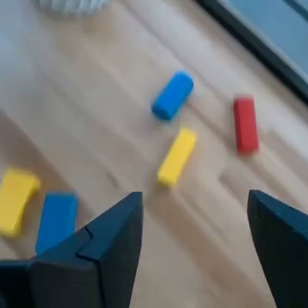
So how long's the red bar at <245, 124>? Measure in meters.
That's around 0.084 m.
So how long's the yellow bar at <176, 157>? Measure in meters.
That's around 0.079 m.
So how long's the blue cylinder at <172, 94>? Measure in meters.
That's around 0.072 m.
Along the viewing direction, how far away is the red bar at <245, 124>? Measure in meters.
0.371 m, roughly.
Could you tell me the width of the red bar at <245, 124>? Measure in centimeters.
Approximately 3.1 cm.
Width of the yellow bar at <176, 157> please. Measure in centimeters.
It's about 2.7 cm across.
